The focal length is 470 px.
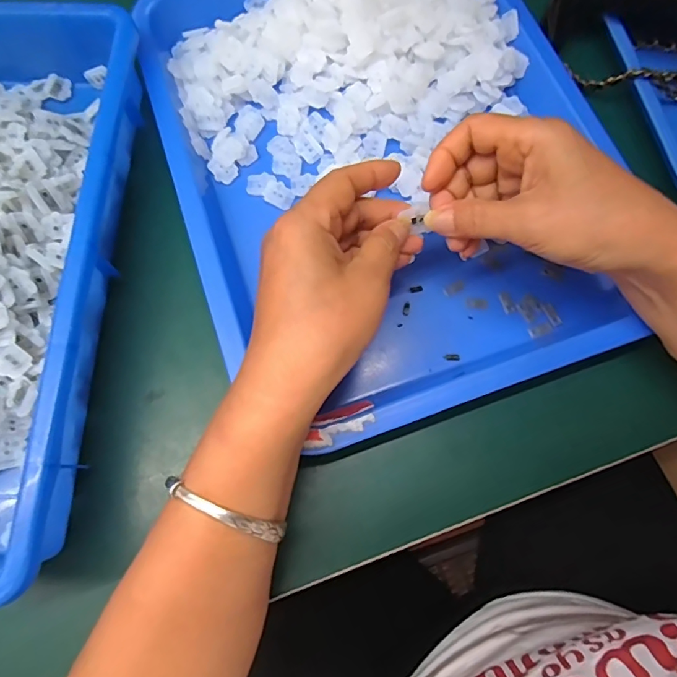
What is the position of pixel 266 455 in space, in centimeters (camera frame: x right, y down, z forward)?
(-3.2, 5.2, 21.7)

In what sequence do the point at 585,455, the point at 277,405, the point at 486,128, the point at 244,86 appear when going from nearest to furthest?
the point at 277,405 → the point at 486,128 → the point at 585,455 → the point at 244,86

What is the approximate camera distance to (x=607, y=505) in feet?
1.72

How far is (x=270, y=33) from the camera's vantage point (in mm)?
355

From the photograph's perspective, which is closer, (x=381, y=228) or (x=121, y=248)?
(x=381, y=228)

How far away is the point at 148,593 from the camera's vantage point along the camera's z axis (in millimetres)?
218

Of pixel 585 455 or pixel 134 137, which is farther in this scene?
pixel 134 137

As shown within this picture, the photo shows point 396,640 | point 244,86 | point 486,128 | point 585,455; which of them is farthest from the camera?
point 396,640

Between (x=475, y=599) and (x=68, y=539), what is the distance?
469mm

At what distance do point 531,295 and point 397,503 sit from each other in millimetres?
168

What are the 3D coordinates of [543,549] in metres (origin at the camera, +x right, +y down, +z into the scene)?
(0.229, 0.234, 0.542)

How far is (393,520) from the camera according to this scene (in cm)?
29.8

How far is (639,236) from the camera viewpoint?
225 millimetres

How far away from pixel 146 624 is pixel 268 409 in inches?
4.19

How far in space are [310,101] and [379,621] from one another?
1.710 ft

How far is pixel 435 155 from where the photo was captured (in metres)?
0.27

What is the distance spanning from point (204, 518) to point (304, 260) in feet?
0.41

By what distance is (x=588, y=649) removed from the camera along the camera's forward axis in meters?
0.28

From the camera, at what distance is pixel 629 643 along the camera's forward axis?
0.889 ft

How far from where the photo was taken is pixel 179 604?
218mm

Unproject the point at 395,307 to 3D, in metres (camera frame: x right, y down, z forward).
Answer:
(0.040, -0.022, 0.325)

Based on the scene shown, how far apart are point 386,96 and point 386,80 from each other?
15 millimetres
